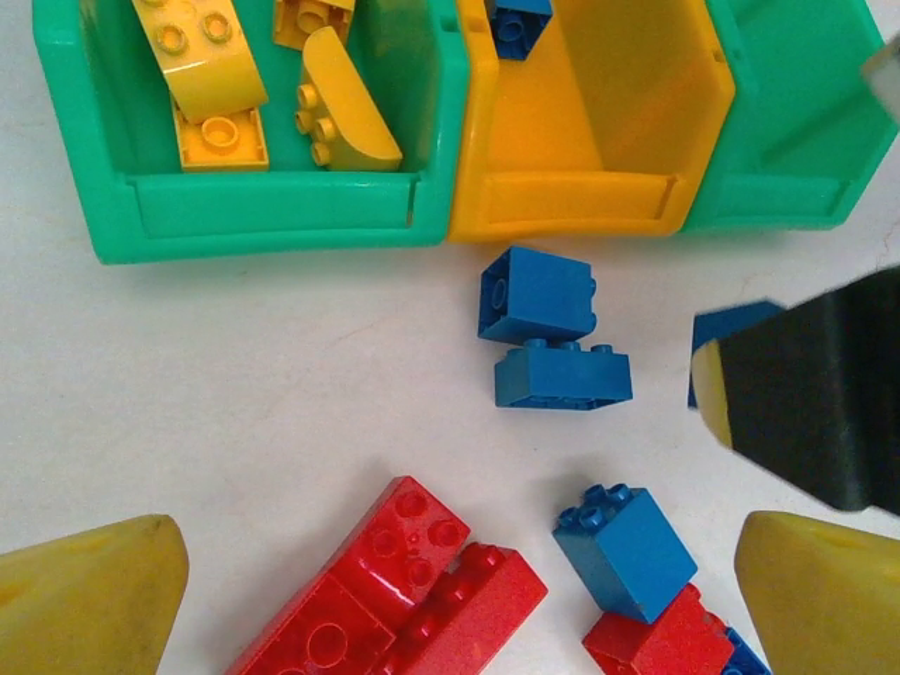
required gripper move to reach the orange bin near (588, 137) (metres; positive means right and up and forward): (+0.071, +0.040, +0.245)
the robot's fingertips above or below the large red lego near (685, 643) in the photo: above
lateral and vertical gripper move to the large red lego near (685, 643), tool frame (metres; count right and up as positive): (+0.086, -0.120)
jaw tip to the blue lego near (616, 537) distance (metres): 0.134
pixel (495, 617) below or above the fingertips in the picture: below
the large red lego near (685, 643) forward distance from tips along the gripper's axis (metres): 0.066
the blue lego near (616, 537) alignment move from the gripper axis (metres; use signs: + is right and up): (+0.060, -0.085)
